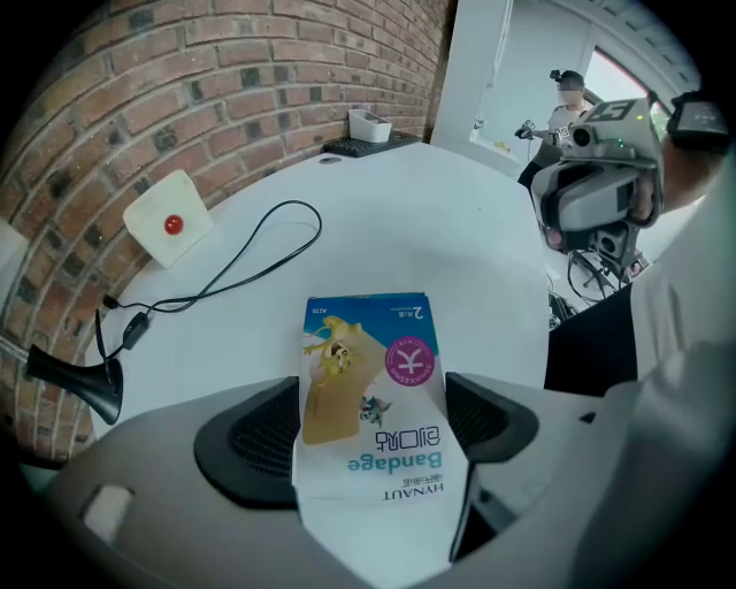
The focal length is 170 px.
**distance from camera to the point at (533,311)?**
Looks like 18.4 cm.

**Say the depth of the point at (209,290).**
Somewhere near 16.8 cm.

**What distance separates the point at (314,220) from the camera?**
24.2 cm, roughly.

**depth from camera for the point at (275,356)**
It's 14.0 cm away.

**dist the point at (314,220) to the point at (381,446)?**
Estimated: 27.0 cm.

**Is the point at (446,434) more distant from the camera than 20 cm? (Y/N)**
N

